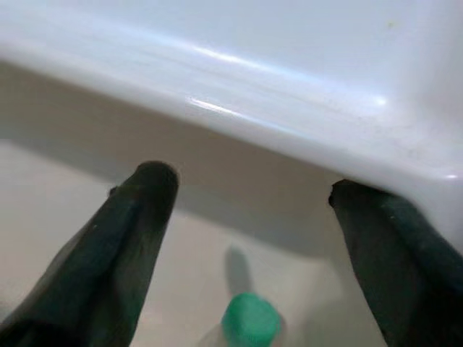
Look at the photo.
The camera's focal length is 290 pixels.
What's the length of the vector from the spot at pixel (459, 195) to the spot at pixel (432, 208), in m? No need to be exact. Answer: My estimate is 0.01 metres.
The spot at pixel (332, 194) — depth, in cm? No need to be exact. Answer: Roughly 9 centimetres.
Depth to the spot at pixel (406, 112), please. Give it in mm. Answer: It's roughly 117 millimetres from the lens.
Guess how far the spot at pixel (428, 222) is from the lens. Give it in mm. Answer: 67 millimetres, roughly.
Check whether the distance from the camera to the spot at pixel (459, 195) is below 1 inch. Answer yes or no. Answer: no
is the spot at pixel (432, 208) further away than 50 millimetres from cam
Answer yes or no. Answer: yes
